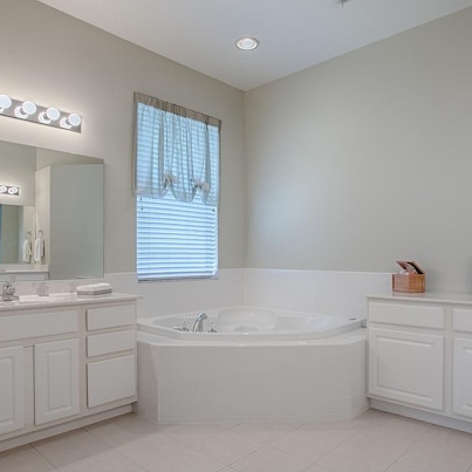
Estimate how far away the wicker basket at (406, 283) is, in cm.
275.2
